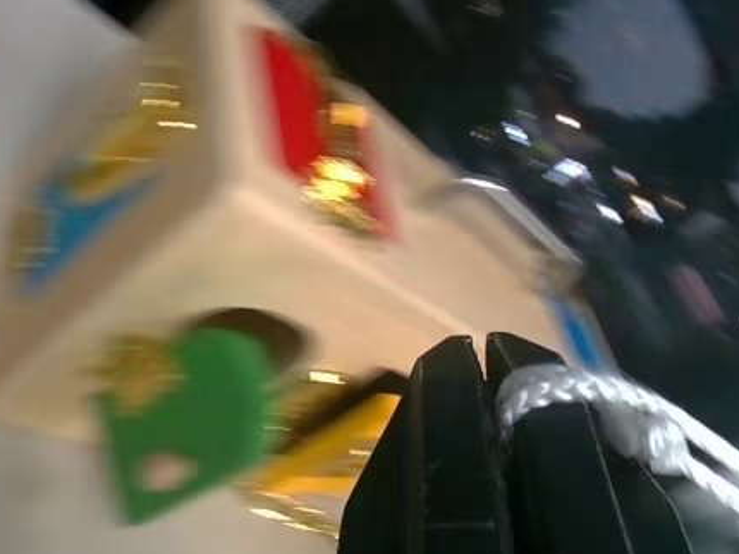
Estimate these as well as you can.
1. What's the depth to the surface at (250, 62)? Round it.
The surface at (250, 62) sits about 0.23 metres away.
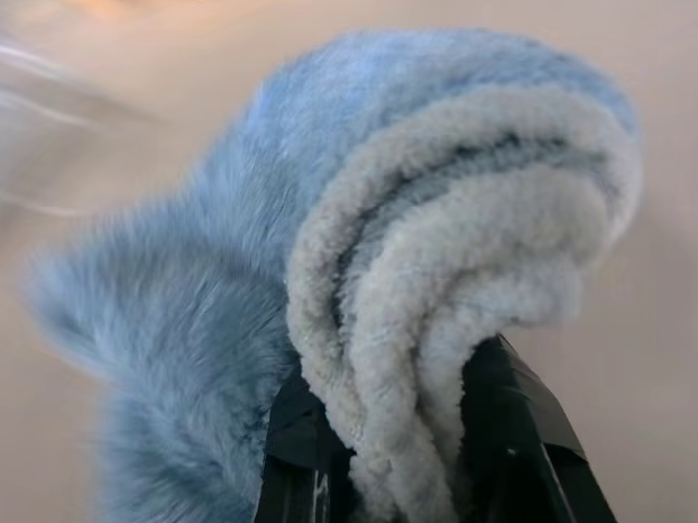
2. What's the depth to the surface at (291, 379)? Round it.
The surface at (291, 379) sits about 0.07 metres away.
